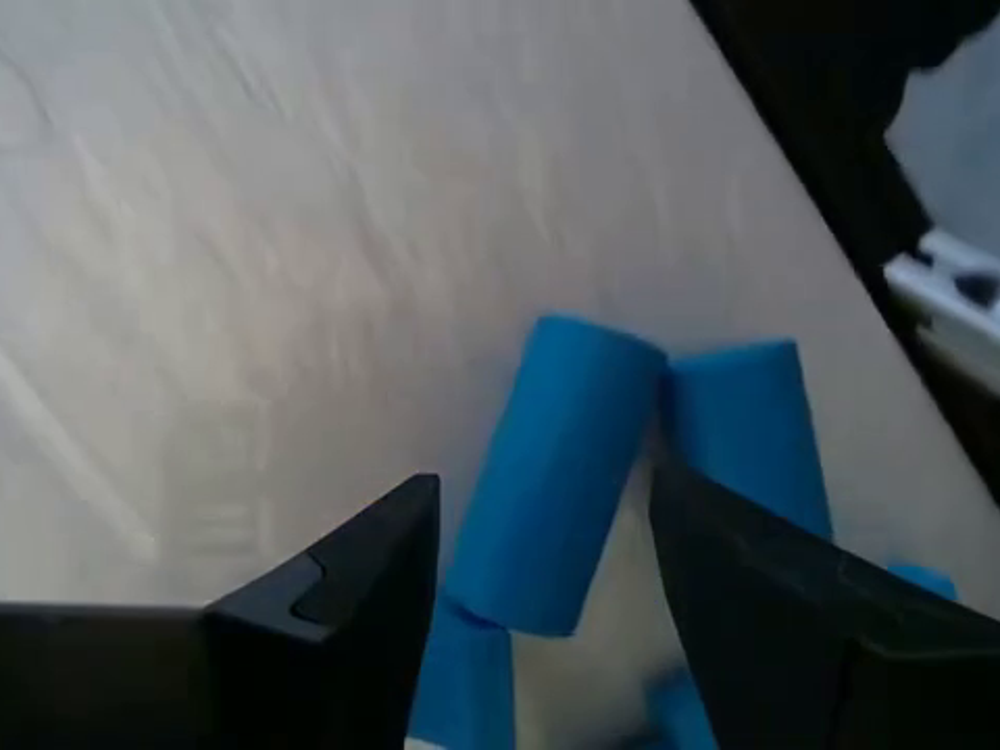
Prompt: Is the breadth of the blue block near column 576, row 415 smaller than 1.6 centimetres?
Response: no

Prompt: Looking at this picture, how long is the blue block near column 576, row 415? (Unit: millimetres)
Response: 60 millimetres

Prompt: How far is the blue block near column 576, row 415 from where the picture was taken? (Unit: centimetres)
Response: 13 centimetres

